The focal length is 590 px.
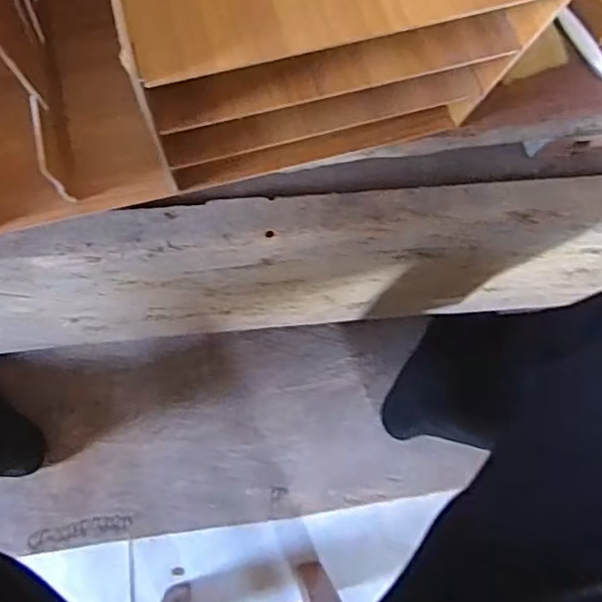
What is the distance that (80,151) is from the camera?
18.26 inches

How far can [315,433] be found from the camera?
0.88 metres

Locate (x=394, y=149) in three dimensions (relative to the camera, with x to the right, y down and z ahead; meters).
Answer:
(0.076, -0.127, 0.483)

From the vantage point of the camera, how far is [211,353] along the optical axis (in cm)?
87.4

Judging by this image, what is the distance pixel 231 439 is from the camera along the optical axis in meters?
0.87

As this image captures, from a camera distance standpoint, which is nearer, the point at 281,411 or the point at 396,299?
the point at 396,299

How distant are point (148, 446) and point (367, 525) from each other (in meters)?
0.29

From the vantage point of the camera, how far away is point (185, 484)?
0.85 meters

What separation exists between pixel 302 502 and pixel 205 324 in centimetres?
26.8

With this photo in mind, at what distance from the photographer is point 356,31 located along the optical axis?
27.7cm

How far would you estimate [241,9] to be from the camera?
27.2 centimetres

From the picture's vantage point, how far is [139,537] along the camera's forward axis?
846mm

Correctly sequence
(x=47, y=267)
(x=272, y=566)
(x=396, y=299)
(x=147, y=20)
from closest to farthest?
(x=147, y=20)
(x=47, y=267)
(x=396, y=299)
(x=272, y=566)

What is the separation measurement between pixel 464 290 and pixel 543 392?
0.30 metres

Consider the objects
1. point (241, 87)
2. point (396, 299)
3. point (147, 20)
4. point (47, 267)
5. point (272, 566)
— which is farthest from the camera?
point (272, 566)

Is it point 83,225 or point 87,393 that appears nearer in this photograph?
point 83,225

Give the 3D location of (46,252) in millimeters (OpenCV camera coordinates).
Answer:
(-225, -44, 510)

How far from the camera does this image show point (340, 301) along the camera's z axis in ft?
2.46

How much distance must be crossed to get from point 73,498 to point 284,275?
1.396 ft

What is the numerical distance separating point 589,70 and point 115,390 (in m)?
0.68

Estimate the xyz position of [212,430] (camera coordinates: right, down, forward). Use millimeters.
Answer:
(-125, 161, 868)

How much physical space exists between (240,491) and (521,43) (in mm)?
665

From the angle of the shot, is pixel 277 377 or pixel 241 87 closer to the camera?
pixel 241 87
